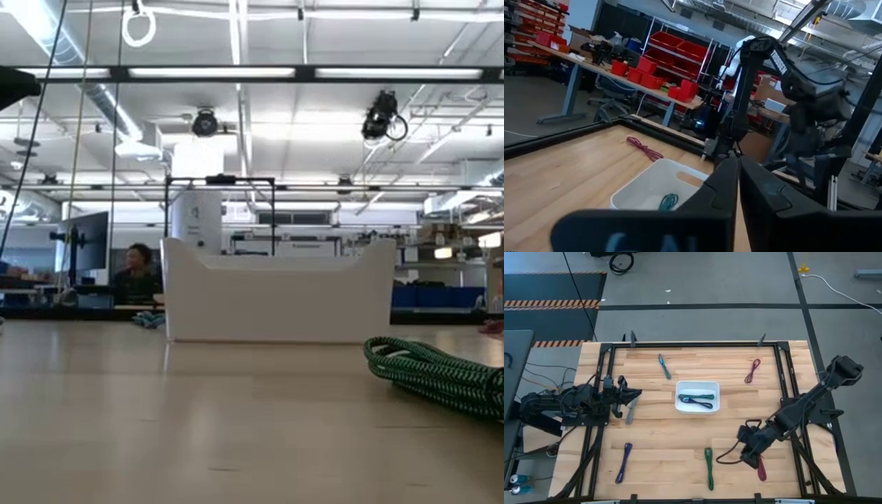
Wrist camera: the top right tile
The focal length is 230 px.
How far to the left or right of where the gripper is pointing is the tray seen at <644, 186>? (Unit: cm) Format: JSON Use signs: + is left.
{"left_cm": 14.5}
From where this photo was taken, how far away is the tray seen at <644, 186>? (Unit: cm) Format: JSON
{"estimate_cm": 40.8}
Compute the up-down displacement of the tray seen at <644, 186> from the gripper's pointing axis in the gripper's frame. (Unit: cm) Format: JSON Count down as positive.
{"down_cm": 18.2}
